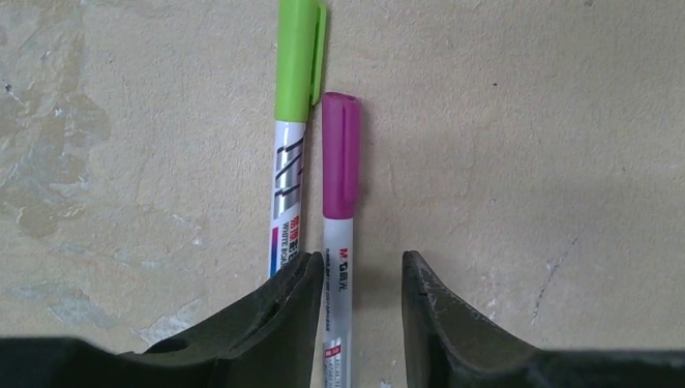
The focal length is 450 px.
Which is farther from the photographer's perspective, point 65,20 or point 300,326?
point 65,20

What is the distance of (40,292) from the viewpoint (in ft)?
0.596

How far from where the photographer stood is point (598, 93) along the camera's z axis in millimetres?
140

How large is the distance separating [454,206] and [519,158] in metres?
0.028

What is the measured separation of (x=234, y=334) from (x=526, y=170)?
111mm

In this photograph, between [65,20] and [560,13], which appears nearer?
[560,13]

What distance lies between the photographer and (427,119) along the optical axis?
150 mm

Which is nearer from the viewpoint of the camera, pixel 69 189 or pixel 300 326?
pixel 300 326

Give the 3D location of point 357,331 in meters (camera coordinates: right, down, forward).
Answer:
(0.006, 0.052, 0.169)

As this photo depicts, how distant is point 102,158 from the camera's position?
167 millimetres

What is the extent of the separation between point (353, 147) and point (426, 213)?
1.44 inches

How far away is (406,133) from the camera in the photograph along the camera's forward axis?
5.96 inches

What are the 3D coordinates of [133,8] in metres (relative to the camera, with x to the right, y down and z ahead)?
(-0.070, -0.062, 0.155)

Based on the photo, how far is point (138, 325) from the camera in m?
0.180

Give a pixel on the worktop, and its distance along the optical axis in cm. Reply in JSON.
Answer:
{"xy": [612, 141], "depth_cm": 14.3}

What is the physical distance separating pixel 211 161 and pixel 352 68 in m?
0.060

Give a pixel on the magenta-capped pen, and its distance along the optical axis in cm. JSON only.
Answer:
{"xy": [340, 156], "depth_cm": 14.1}

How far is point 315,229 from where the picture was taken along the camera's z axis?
0.162 metres

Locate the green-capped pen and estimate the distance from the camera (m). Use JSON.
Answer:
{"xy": [298, 58], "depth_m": 0.142}

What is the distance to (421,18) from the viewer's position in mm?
143
